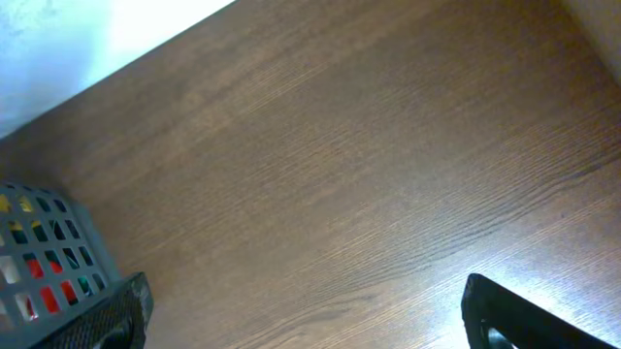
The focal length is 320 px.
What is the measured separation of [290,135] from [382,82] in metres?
0.132

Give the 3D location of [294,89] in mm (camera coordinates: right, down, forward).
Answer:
(-17, -107, 402)

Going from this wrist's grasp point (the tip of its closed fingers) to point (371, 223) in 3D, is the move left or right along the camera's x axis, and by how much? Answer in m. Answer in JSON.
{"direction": "right", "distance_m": 0.077}

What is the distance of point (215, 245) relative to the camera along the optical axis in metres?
0.396

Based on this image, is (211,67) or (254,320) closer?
(254,320)

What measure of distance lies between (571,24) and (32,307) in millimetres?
637

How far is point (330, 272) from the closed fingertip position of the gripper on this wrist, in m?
0.298

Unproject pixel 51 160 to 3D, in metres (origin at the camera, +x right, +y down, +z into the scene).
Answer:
(-0.353, -0.018, 0.430)

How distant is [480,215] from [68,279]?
464mm

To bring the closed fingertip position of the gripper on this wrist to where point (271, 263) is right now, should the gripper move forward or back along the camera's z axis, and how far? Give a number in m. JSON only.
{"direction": "forward", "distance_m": 0.293}

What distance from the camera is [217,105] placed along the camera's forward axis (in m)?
0.411

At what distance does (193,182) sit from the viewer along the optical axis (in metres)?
0.406

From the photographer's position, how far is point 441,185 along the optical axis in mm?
374

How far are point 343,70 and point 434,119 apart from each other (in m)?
0.128

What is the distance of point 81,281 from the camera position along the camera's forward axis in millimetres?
351

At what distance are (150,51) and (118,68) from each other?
0.049m

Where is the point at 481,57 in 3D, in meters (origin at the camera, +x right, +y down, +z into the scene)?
(0.212, -0.141, 0.381)

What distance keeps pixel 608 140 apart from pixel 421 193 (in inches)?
8.67

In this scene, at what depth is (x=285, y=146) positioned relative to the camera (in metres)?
0.397

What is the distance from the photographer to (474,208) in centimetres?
36.8

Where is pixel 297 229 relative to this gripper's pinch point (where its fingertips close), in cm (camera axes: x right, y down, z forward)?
(-1.2, 3.4, 29.3)

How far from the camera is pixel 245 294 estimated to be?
0.388 meters

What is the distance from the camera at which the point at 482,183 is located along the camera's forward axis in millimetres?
370

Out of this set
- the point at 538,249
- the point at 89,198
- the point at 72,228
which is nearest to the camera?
the point at 538,249

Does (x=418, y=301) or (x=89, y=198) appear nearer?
(x=418, y=301)

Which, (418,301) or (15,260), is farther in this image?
(418,301)

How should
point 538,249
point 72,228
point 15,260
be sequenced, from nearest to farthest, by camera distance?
point 15,260, point 538,249, point 72,228
